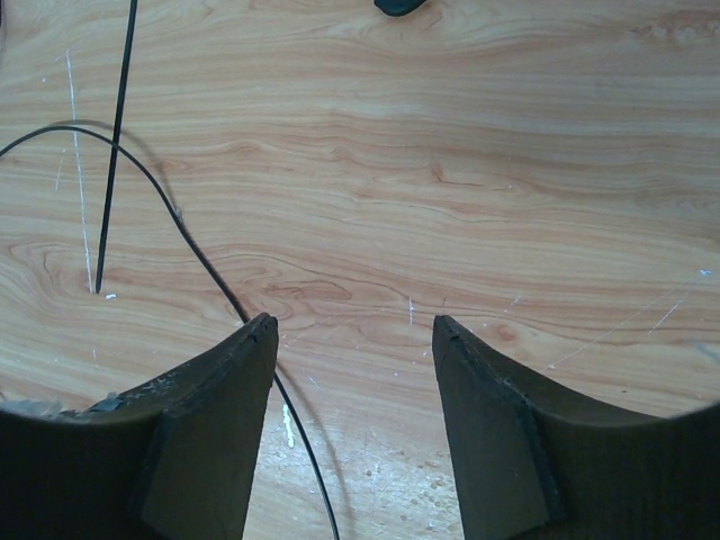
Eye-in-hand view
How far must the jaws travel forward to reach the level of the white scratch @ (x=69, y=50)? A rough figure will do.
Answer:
23 centimeters.
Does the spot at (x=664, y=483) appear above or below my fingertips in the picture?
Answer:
Below.
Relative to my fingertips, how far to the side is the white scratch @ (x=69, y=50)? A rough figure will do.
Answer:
Left 19 centimeters.
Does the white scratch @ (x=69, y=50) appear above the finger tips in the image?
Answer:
Yes.
